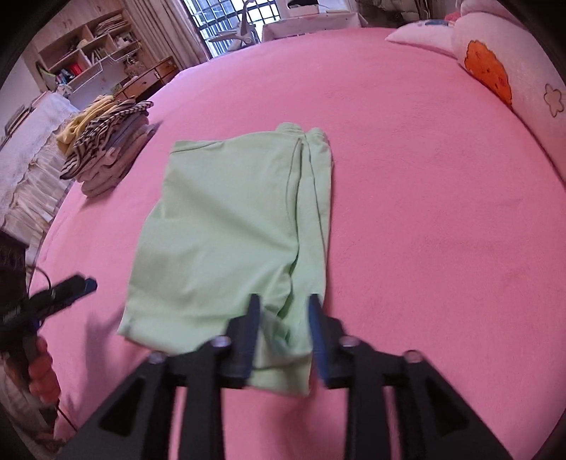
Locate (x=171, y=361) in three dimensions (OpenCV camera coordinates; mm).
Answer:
(-44, 46, 67)

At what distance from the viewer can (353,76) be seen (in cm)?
35.7

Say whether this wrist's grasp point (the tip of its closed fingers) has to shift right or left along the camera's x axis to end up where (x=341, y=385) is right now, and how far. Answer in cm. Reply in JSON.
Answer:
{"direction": "right", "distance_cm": 2.0}

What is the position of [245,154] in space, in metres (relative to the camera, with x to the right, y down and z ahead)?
(-0.049, -0.116, 0.262)

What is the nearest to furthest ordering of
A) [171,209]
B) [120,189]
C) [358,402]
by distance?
[358,402]
[171,209]
[120,189]

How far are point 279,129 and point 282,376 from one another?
0.985 ft

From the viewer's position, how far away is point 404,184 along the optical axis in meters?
0.203

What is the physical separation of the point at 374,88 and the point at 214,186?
35.8 cm

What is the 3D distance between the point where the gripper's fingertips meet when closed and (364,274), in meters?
0.079

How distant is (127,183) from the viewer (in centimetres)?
37.2

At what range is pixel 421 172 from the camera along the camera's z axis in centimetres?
20.5

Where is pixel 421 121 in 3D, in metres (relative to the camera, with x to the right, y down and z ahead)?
(0.215, -0.191, 0.247)

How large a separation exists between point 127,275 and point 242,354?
26.1cm

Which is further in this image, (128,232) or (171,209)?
(128,232)

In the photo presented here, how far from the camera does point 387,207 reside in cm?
19.6

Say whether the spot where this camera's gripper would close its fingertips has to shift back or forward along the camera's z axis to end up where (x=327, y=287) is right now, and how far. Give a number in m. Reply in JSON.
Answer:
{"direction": "forward", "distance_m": 0.045}

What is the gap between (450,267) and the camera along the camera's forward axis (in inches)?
5.93

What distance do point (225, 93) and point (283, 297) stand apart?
0.556 meters

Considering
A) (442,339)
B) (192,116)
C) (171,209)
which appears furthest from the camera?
(192,116)

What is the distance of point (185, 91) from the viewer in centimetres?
63.5

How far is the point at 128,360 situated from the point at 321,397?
0.214 metres

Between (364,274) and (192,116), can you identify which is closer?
(364,274)

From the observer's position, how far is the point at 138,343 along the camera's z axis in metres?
0.186

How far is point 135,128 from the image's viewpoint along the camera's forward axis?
43.1 cm

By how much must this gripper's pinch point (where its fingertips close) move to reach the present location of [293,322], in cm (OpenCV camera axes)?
(0.7, 2.5, 3.2)

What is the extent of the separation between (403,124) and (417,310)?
0.863 feet

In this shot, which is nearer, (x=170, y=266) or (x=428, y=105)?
(x=170, y=266)
